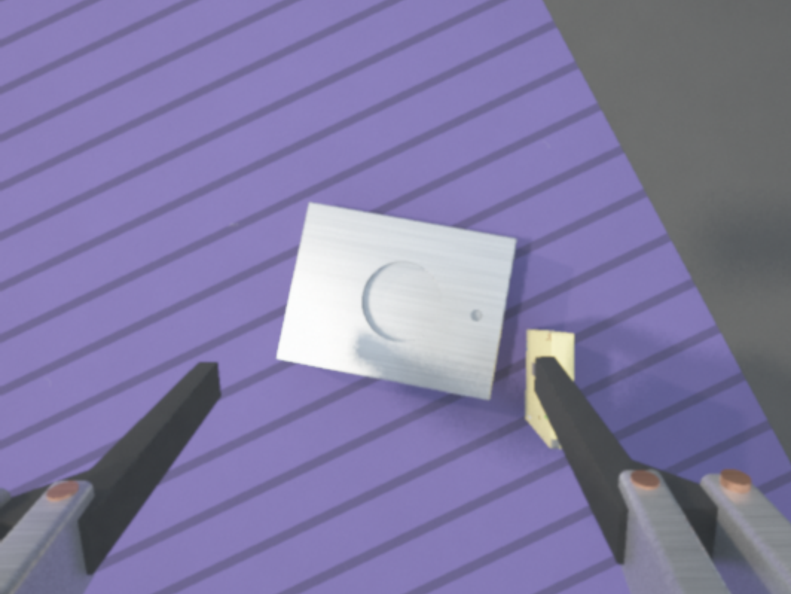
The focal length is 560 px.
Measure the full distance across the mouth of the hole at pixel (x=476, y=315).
0.5 centimeters.
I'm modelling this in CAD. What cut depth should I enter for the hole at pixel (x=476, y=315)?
0.5 centimeters.
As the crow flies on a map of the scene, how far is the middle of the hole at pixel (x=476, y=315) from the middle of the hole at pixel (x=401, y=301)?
3.0 centimeters.
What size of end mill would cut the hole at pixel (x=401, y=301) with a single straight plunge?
3.2 centimeters.
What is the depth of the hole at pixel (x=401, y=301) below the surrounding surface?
0.6 centimeters.
